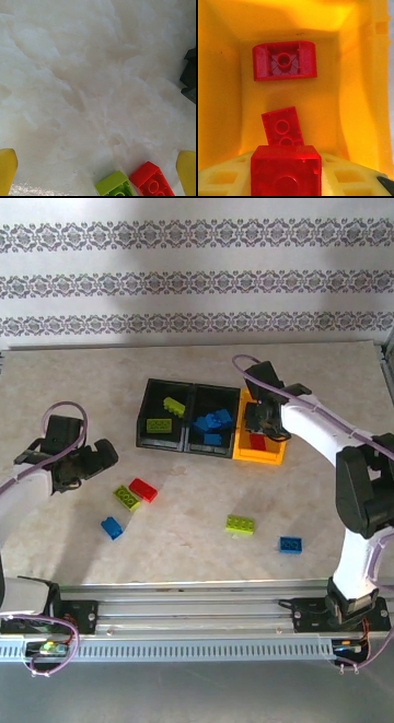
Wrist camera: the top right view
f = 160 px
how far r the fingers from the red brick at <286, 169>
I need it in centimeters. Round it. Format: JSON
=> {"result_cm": 2}
